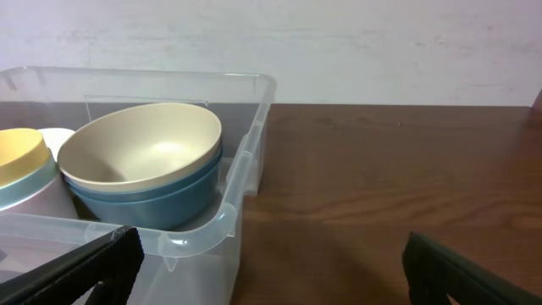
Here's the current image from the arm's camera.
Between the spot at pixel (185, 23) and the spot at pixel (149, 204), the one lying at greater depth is the spot at pixel (185, 23).
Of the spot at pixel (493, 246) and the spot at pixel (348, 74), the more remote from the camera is the spot at pixel (348, 74).
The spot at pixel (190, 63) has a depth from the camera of 57.0 cm.
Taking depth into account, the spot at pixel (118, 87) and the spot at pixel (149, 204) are 22.5 cm apart.
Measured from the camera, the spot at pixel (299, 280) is 26.5 cm away.
